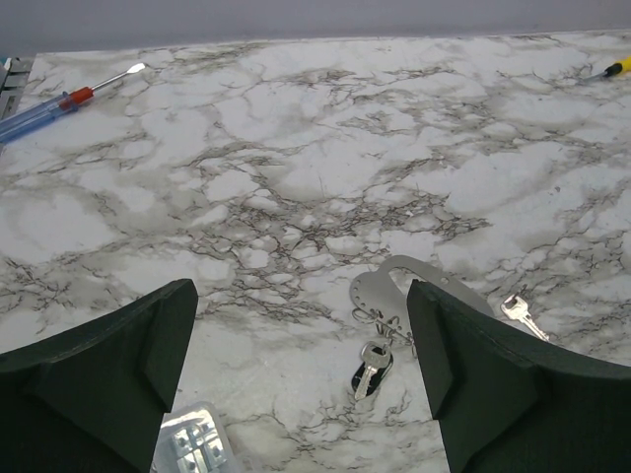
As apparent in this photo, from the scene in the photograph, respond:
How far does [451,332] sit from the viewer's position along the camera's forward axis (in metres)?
0.10

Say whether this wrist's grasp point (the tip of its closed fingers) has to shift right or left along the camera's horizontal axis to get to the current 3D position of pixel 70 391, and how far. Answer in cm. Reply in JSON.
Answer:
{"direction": "left", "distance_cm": 4.1}

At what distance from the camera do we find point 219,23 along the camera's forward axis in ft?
1.78

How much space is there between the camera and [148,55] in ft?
1.76

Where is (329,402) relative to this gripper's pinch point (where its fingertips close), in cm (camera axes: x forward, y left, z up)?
(18.4, -1.6, -12.1)

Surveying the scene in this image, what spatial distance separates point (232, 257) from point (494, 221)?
288 mm

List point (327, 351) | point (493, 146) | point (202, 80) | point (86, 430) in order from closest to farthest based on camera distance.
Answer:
point (86, 430), point (327, 351), point (493, 146), point (202, 80)

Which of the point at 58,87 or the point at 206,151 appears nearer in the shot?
the point at 206,151

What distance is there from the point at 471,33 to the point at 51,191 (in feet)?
2.02

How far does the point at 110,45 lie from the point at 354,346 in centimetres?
54.0

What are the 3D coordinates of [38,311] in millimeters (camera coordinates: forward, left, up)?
(360, 264, -67)

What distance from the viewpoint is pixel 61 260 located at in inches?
15.21

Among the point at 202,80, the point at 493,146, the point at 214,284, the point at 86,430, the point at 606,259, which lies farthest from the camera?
the point at 202,80

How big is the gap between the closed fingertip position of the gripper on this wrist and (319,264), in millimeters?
245

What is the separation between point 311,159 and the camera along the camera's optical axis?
459 mm

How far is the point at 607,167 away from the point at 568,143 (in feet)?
0.17

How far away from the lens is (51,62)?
1.719 feet

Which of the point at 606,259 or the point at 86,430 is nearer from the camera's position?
the point at 86,430

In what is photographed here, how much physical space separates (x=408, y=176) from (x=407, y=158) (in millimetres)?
29

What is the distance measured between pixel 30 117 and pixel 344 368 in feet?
1.53

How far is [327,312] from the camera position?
37.1 centimetres

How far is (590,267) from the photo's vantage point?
0.40 metres

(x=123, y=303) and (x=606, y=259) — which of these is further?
(x=606, y=259)

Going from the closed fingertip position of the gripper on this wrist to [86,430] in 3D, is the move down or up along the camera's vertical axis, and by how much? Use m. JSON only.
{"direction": "down", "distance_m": 0.020}

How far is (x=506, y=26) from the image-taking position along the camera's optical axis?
0.59 metres

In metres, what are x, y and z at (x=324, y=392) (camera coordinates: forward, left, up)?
(0.337, -0.005, -0.132)

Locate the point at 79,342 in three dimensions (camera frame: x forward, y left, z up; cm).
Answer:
(8.6, 5.4, -2.3)
